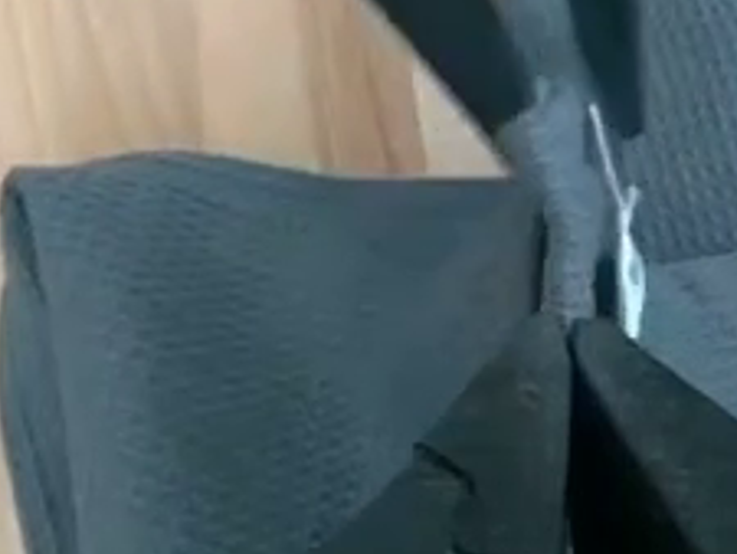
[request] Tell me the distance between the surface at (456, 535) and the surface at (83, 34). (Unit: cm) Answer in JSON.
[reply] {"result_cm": 19.8}
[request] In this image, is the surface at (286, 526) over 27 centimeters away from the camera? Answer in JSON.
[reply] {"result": false}
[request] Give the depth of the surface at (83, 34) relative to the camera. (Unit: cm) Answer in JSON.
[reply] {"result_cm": 23.7}
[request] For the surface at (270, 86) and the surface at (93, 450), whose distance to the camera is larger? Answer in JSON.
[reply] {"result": "surface at (270, 86)"}
